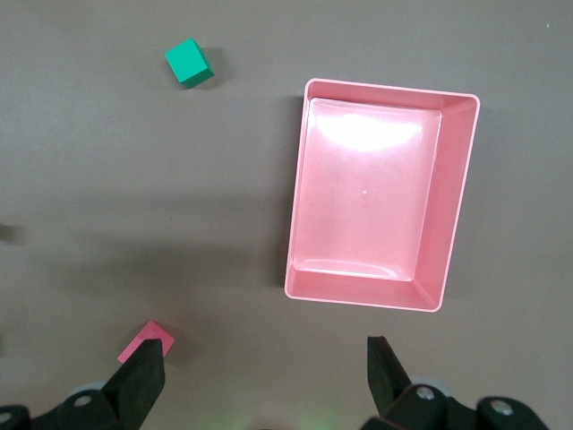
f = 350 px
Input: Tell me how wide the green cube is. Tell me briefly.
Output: Close to 5.4 cm.
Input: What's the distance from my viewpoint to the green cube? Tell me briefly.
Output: Its depth is about 52.2 cm.
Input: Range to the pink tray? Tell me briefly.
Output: Roughly 58.3 cm.
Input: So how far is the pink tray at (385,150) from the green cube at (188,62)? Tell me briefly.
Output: Best guess: 34.3 cm.
